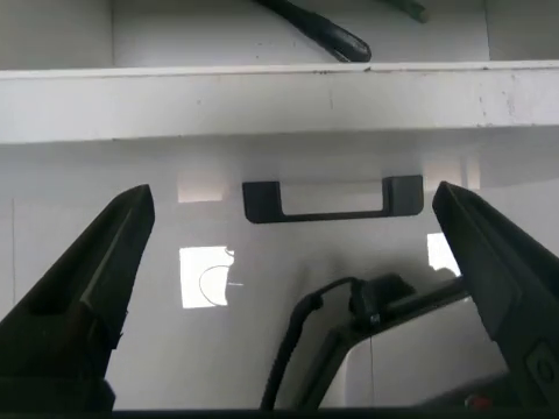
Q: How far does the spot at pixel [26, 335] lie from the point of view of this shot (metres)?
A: Depth: 0.072 metres.
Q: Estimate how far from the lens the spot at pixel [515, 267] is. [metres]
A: Maybe 0.087 metres.
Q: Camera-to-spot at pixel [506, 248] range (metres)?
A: That's 0.092 metres.
